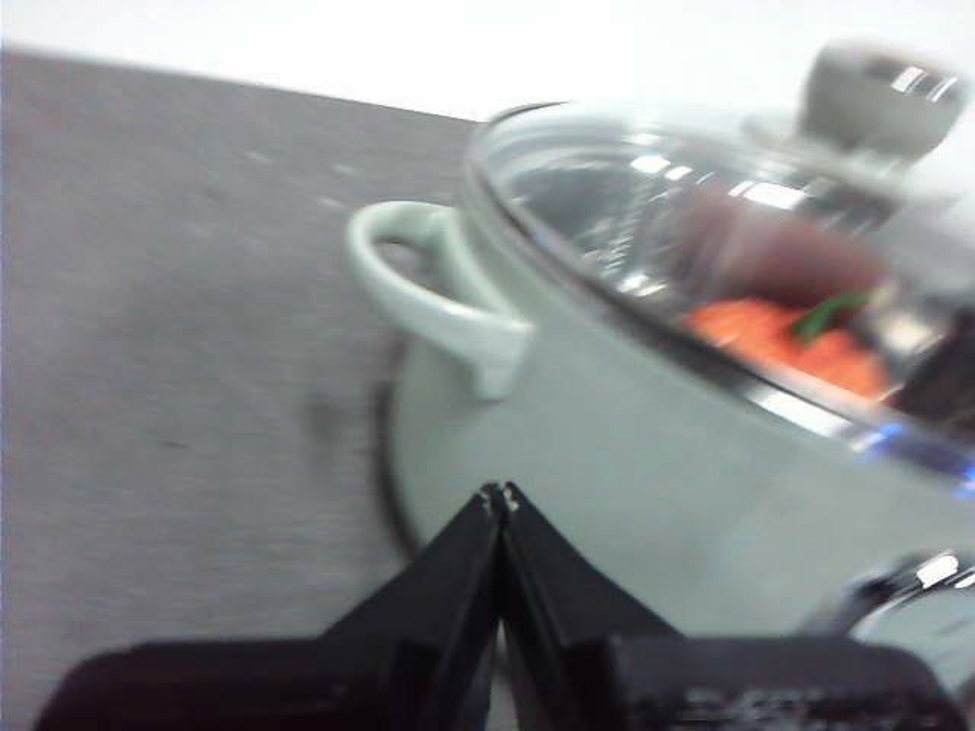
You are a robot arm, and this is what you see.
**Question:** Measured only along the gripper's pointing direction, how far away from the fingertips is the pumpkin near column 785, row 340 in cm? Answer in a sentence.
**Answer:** Depth-wise, along the approach, the pumpkin near column 785, row 340 lies in front of the fingers by 12.7 cm.

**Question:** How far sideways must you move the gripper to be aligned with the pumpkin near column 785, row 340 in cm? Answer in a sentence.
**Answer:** Taken left-right from the claw, the pumpkin near column 785, row 340 is located 10.5 cm to the right.

